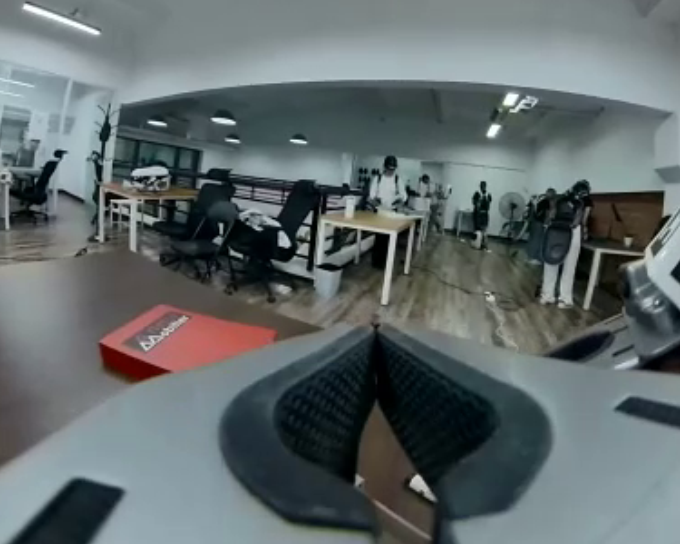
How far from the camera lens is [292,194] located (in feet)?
8.453

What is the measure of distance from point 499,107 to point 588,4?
2.514 metres

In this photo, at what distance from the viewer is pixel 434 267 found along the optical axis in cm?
375.0

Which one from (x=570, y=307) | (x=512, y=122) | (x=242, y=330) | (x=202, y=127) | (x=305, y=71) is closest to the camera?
(x=242, y=330)

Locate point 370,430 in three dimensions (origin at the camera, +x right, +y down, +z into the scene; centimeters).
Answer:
(3.9, 22.7, 38.1)

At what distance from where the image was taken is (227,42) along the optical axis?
247.5 cm

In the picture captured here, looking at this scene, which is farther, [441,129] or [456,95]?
[441,129]

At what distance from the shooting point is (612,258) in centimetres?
271.0

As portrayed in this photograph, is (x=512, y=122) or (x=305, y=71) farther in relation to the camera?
(x=512, y=122)

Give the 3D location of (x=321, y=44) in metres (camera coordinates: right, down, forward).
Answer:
(-0.237, -2.219, 2.094)

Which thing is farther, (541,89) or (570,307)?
(570,307)

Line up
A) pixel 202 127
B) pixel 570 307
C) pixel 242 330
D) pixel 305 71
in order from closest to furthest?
pixel 242 330
pixel 305 71
pixel 570 307
pixel 202 127

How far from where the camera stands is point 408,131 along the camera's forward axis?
15.478 ft

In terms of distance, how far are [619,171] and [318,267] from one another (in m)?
4.076

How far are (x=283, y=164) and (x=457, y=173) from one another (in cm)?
343.4

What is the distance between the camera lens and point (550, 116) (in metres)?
3.780

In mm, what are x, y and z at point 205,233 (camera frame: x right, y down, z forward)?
(-1268, -320, 2467)

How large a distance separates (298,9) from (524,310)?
4.020 metres

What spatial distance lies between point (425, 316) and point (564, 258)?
1759 mm

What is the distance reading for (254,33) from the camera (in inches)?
91.03

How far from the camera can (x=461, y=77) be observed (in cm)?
177.0

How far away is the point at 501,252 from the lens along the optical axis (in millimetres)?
4916

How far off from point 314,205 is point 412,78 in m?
1.490
